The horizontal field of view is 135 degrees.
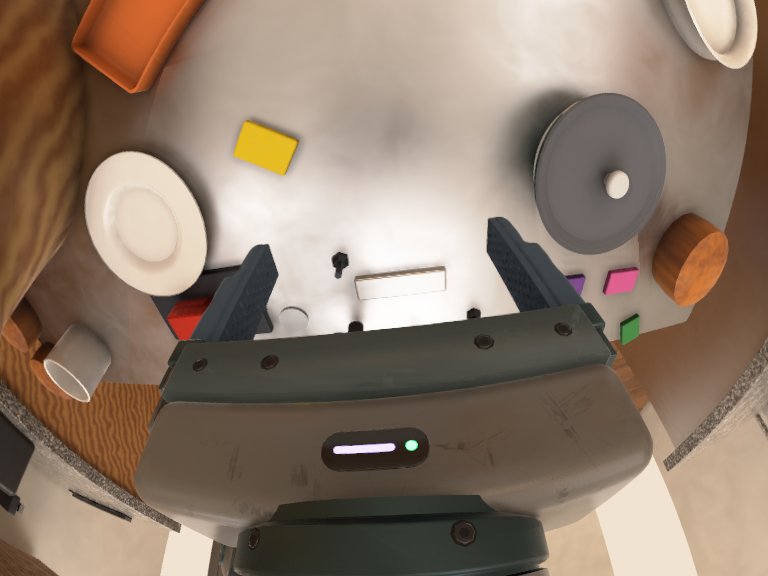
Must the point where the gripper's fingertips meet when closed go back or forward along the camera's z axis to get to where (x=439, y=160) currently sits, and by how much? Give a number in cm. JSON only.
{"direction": "forward", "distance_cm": 7.0}

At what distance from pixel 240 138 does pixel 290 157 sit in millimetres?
42

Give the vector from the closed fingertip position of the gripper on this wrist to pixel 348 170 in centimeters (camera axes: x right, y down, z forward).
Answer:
(-2.4, -6.8, 7.3)

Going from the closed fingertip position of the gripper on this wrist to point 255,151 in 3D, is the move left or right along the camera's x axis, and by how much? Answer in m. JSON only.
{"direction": "left", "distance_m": 0.093}

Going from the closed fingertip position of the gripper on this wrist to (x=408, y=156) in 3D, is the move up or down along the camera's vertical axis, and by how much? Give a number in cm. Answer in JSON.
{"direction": "up", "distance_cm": 7.7}

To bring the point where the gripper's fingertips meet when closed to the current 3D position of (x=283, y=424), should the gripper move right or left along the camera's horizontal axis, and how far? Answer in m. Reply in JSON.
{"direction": "left", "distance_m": 0.017}

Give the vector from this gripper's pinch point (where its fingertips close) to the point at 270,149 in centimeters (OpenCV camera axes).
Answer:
(-8.1, -8.0, 5.2)

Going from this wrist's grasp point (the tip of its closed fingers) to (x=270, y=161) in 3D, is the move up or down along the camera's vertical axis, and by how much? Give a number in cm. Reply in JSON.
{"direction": "up", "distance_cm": 7.3}

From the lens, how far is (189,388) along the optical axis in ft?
0.22

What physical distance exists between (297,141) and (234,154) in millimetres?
50

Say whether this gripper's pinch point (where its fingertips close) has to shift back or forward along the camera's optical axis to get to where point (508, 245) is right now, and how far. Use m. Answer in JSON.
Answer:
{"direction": "back", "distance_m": 0.032}

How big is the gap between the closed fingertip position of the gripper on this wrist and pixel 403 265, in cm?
12.6

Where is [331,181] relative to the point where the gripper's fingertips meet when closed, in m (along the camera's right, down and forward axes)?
(-0.038, -0.061, 0.078)

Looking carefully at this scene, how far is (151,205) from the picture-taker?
234 millimetres

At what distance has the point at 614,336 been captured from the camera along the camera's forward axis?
0.36 m

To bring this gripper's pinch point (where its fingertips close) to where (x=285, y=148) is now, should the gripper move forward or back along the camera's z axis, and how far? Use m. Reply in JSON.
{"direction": "forward", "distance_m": 0.053}

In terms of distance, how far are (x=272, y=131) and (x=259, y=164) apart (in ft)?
0.09

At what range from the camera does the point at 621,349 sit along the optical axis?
136.5 centimetres

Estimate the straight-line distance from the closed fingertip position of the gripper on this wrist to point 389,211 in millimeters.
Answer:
103

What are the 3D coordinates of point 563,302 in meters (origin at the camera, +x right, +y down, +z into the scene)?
(0.059, 0.005, 0.096)
